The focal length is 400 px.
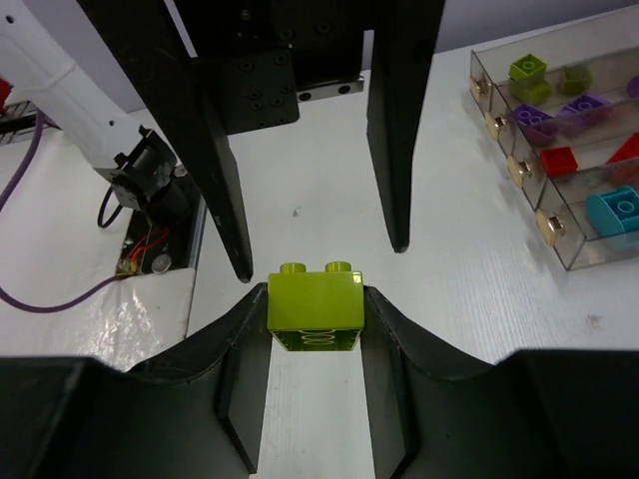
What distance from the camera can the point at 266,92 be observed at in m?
0.172

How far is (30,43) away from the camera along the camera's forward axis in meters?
0.361

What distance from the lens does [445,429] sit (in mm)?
54

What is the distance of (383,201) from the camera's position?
17.8 centimetres

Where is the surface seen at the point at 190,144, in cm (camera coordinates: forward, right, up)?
(14.3, -4.6, 3.4)

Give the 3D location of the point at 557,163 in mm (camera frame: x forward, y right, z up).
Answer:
(450, 279, 86)

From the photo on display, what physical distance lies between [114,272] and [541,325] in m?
0.544

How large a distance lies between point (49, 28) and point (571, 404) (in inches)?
32.85

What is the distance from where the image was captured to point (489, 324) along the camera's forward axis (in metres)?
0.396

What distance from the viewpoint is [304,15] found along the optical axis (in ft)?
0.463

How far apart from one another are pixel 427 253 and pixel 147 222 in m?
0.415

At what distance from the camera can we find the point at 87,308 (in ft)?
1.769

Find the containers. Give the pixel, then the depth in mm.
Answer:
(599, 257), 386 mm

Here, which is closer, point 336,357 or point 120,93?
point 336,357

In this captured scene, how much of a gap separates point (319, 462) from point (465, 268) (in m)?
0.250

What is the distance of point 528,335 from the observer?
0.381 meters

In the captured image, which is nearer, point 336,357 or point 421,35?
point 421,35

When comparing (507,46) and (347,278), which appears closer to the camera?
(347,278)
